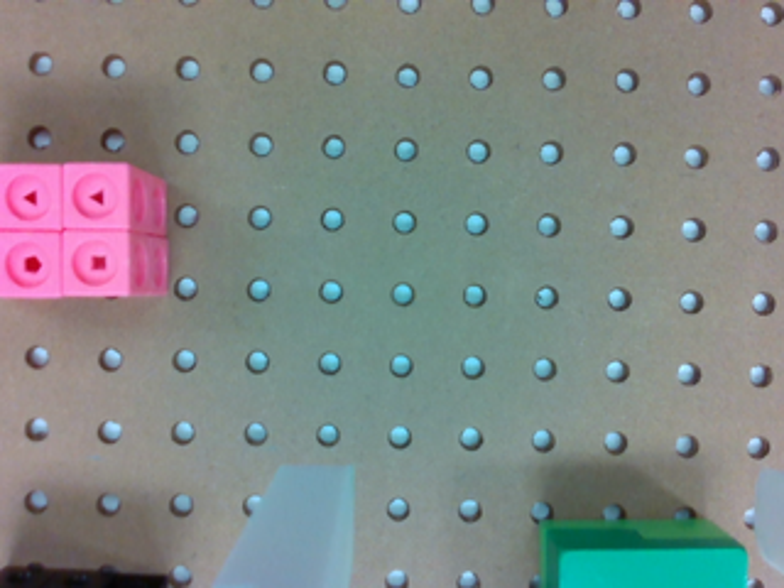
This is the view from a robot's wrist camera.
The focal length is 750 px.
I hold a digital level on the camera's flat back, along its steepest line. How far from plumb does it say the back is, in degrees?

89

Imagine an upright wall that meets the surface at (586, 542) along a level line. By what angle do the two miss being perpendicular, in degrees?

90

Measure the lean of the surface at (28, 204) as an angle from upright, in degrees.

82

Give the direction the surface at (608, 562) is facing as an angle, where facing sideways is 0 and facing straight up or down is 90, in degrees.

90

